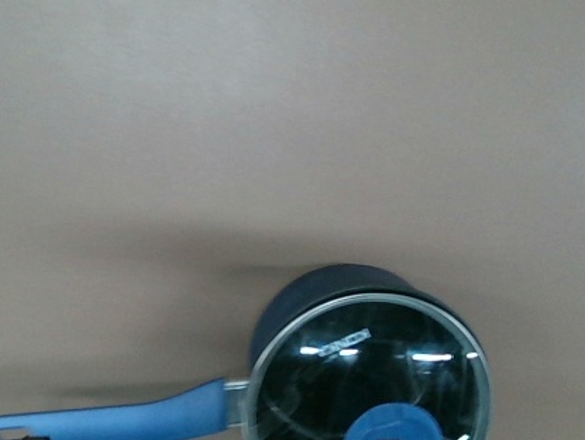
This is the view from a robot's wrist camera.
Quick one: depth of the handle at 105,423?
roughly 0.344 meters
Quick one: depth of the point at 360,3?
roughly 0.412 meters
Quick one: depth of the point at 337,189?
roughly 0.432 meters
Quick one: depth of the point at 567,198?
roughly 0.455 meters
